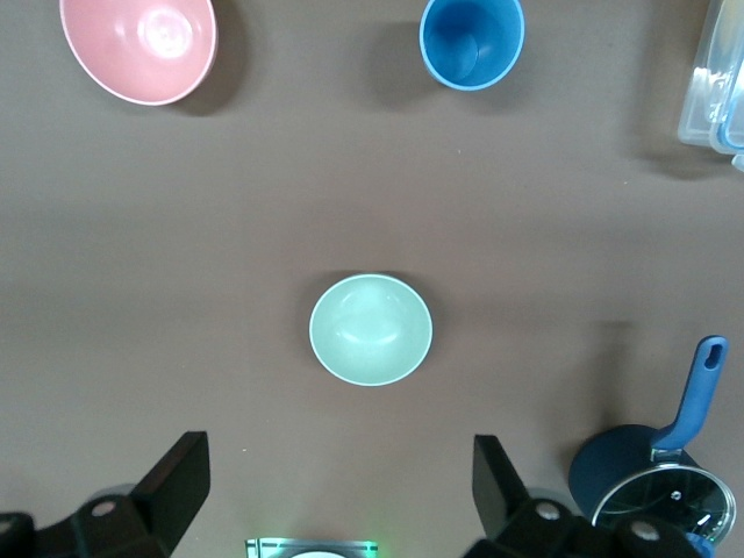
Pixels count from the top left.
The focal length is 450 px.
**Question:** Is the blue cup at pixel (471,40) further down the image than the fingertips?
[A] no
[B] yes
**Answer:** [A]

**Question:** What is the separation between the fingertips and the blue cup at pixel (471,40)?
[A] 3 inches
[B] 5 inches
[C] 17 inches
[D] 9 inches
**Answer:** [C]

